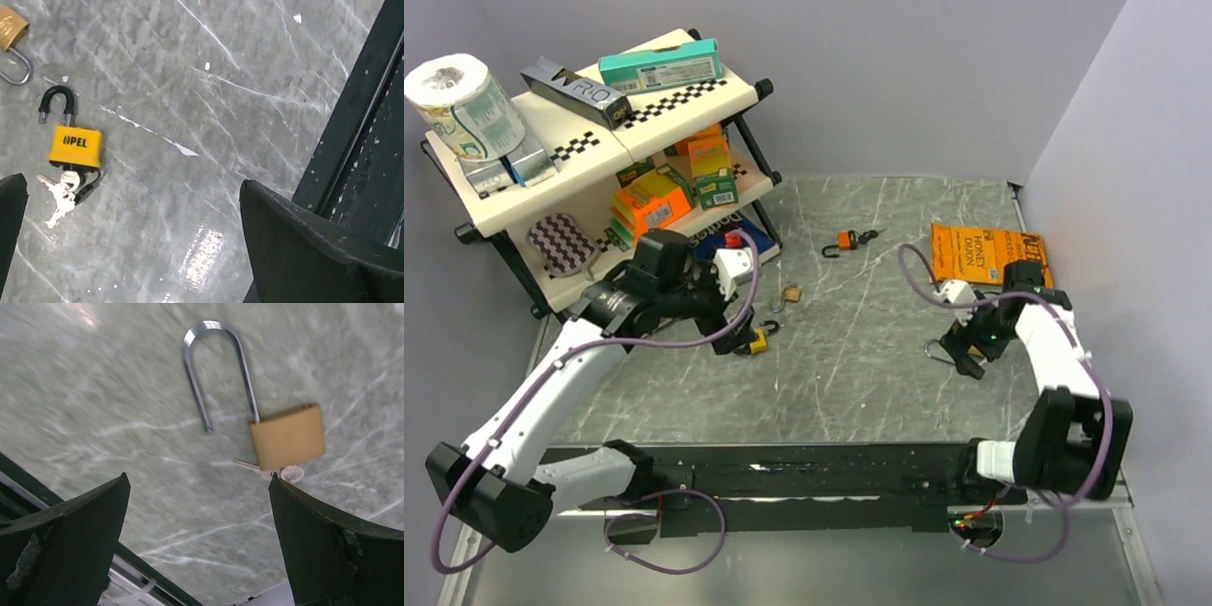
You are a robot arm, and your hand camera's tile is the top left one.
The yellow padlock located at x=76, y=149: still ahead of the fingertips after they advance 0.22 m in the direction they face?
no

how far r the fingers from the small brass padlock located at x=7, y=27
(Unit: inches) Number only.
11.3

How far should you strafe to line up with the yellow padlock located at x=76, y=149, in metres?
left 0.060

